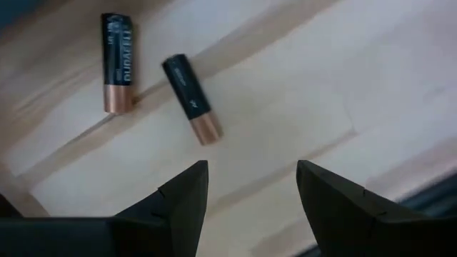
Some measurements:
- How much further along its pointing direction must the tool tip go to reach the level of the small battery near 116,22?
[a] 76 mm
[b] 163 mm
[c] 36 mm
- [c]
- Tell me how to nudge the arm so it's aiming right at the small battery near 116,22.
[a] 70 mm right / 68 mm up
[b] 70 mm right / 68 mm down
[c] 70 mm left / 68 mm up
[d] 70 mm left / 68 mm down
- [c]
